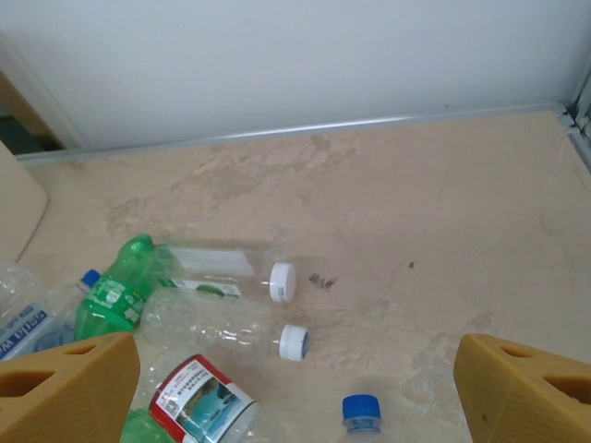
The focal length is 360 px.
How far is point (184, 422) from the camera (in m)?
0.277
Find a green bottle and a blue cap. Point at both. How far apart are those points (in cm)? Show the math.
Green bottle: pixel (112, 308), depth ≈ 37.8 cm
Blue cap: pixel (362, 405), depth ≈ 28.4 cm
Difference across the image ≈ 24.9 cm
Depth difference = 37.8 − 28.4 = 9.4 cm
Total distance = √(difference across the image² + depth difference²) = √(24.9² + 9.4²) = 26.6 cm
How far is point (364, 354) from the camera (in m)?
0.348
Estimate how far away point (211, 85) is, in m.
0.644
